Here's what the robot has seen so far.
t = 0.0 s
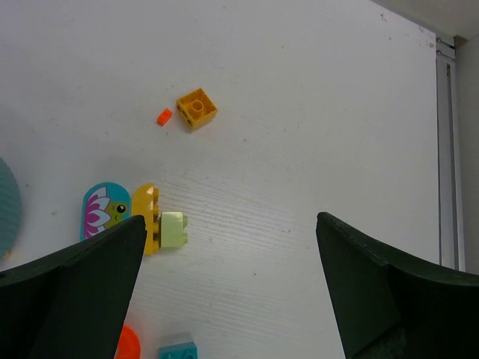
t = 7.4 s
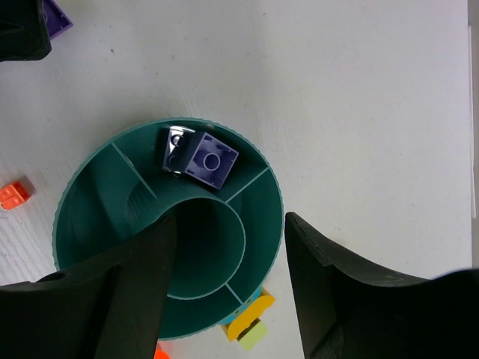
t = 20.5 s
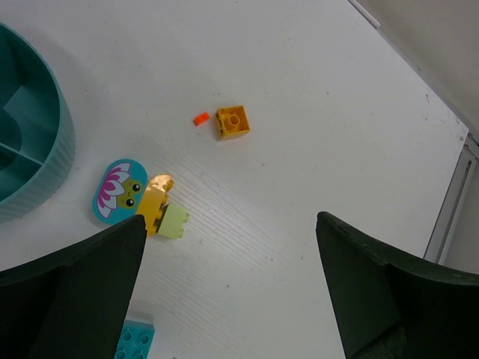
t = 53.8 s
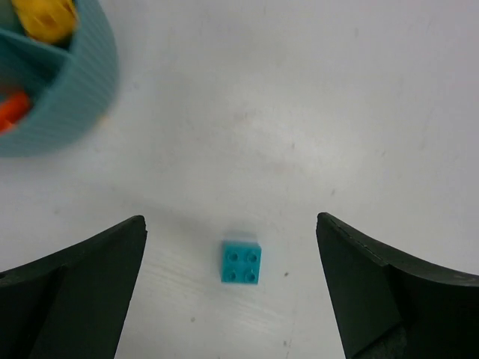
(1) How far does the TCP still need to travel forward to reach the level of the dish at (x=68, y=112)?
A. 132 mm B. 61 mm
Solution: B
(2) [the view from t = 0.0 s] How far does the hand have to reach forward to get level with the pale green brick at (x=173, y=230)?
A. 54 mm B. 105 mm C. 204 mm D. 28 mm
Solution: A
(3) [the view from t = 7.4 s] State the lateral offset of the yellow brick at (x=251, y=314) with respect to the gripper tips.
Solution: right 16 mm
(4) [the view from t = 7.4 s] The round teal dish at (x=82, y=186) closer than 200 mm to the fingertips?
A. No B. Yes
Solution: B
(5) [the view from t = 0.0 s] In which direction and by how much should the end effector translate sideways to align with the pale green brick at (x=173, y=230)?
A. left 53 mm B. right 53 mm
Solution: A
